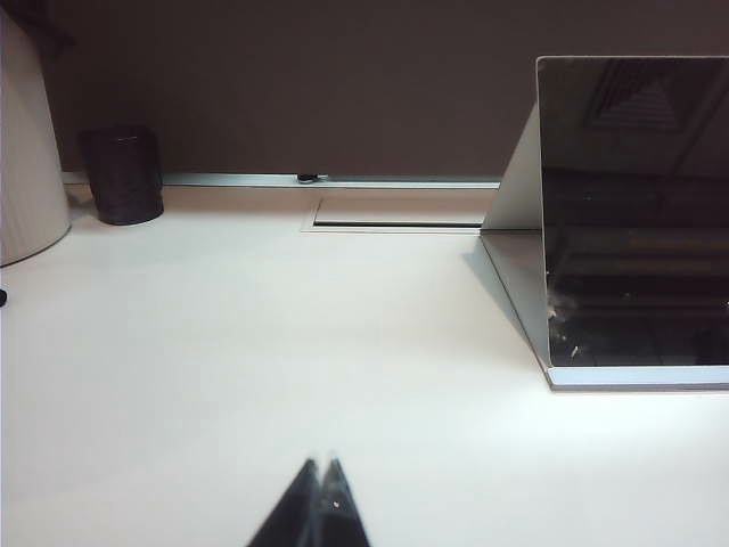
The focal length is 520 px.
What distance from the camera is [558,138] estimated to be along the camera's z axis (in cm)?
38.4

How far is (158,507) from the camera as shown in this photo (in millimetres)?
270

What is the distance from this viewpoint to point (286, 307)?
1.463 ft

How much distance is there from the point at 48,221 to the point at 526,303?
49.1 cm

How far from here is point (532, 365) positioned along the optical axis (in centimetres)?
37.5

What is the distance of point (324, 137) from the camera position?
0.683 meters

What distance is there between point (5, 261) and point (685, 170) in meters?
0.615

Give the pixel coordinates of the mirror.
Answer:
(635, 211)

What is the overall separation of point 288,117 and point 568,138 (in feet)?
1.306

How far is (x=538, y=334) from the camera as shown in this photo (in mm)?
405

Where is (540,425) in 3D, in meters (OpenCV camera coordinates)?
(0.103, 0.094, 0.322)

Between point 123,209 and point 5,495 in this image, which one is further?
point 123,209

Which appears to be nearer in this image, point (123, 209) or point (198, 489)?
point (198, 489)

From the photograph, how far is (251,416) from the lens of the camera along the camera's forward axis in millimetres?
329

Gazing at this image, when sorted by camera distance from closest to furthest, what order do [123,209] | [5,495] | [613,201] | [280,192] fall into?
1. [5,495]
2. [613,201]
3. [123,209]
4. [280,192]

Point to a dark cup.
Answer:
(122,174)

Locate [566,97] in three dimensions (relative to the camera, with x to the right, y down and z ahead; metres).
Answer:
(0.143, -0.132, 0.386)

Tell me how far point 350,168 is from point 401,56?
0.510ft

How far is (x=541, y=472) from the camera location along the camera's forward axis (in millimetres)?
290
